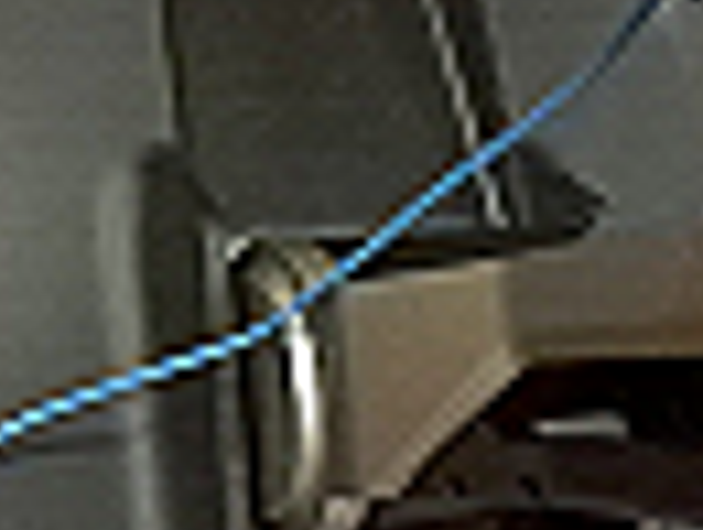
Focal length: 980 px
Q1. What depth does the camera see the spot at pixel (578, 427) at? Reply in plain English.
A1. Roughly 12.8 in from the viewpoint.

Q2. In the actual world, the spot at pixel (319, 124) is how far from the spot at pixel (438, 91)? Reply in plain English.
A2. Estimated: 3.3 in.

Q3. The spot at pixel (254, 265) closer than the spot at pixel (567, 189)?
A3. yes

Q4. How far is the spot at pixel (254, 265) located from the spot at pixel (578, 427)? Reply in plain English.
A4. Straight line: 5.4 in.

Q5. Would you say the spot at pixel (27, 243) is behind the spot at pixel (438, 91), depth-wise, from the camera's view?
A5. no

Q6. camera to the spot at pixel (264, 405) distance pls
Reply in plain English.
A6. Roughly 14.7 in from the viewpoint.

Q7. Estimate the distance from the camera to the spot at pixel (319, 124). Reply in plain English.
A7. Approximately 20.2 in.

